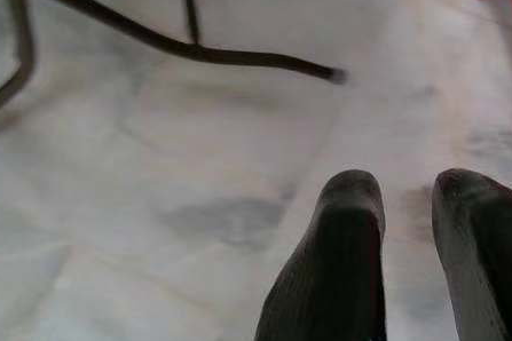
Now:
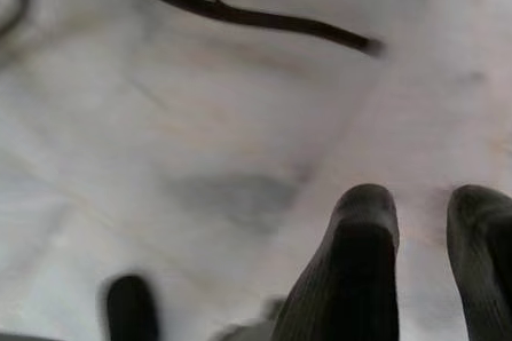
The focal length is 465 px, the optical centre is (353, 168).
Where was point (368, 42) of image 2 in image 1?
[332, 72]
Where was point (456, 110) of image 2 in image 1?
[416, 121]
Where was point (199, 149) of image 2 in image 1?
[189, 181]
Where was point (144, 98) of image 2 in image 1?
[135, 144]
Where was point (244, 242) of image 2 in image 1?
[238, 260]
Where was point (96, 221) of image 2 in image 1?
[96, 259]
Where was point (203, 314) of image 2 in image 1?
[205, 333]
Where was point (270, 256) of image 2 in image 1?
[264, 270]
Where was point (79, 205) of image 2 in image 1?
[79, 246]
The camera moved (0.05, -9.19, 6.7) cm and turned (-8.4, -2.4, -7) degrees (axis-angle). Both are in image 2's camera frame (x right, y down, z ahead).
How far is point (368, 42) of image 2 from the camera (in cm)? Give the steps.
Match in image 1: (332, 72)
Lens distortion: small
Without the rotation = (332, 72) rotated by (8.4, 2.4, 7) degrees = (368, -2)
Parallax in y = -2 - 42 = -44 px
Pixels from centre = -2 - 168 = -170 px
Depth = (focal length × move down - pixels from centre × move ahead) / parallax = (465 × (-9.19) - (-170) × 6.7) / (-44) = (-4273.35 - (-1139)) / (-44) = -3134.35 / (-44) = 71.2 cm
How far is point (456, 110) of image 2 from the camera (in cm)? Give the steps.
Match in image 1: (416, 121)
Lens distortion: small
Without the rotation = (416, 121) rotated by (8.4, 2.4, 7) degrees = (447, 60)
Parallax in y = 60 - 110 = -50 px
Pixels from centre = 60 - 168 = -108 px
Depth = (focal length × move down - pixels from centre × move ahead) / parallax = (465 × (-9.19) - (-108) × 6.7) / (-50) = (-4273.35 - (-723.6)) / (-50) = -3549.75 / (-50) = 71.0 cm
